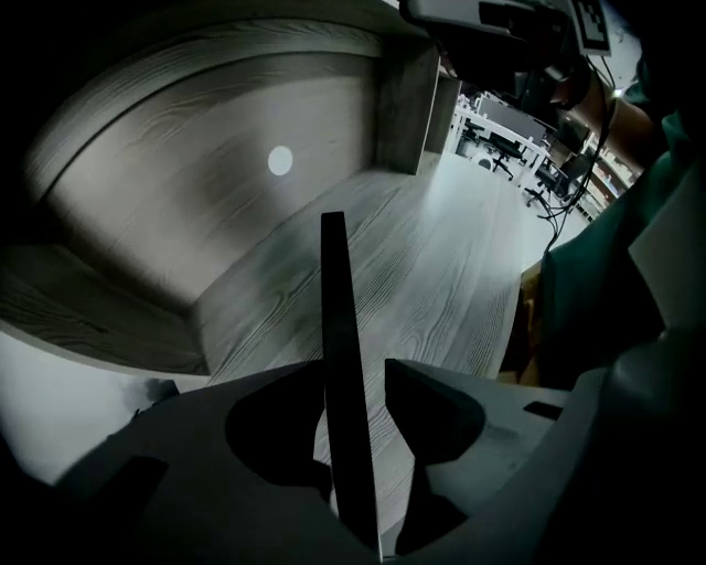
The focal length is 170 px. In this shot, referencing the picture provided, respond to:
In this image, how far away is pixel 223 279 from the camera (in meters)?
0.312

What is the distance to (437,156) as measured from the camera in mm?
546
